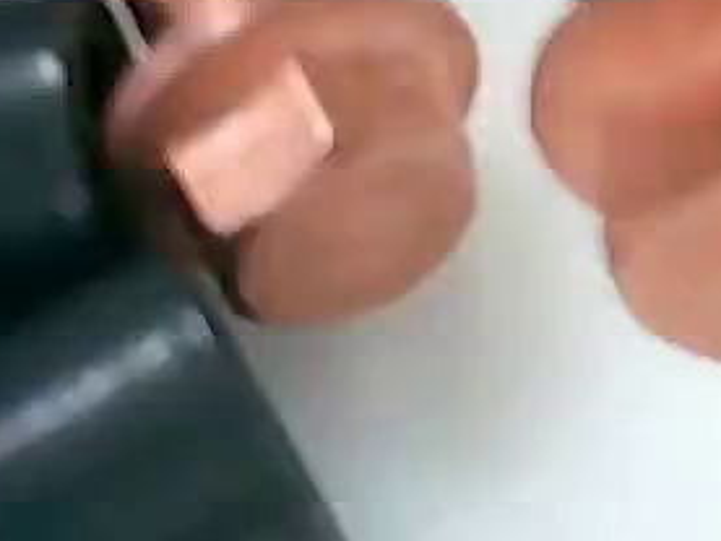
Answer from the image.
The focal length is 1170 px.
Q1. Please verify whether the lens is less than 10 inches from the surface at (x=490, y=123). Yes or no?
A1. Yes.

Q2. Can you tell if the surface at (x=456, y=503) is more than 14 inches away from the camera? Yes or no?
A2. No.

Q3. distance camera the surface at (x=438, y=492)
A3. Around 7.1 inches.

